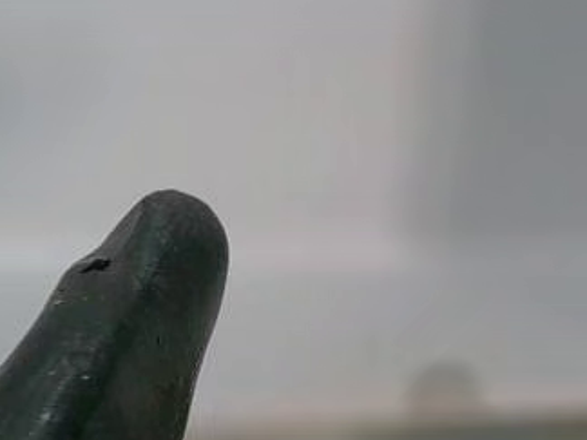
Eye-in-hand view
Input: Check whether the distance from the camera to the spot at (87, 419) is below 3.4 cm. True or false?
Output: false
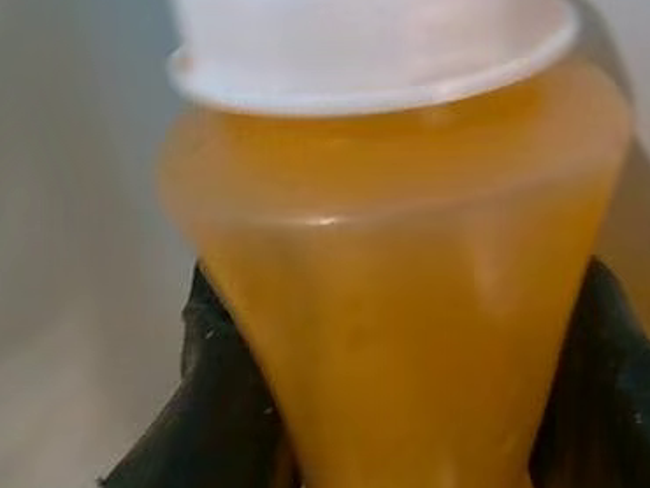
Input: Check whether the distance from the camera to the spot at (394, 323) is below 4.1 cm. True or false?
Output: false
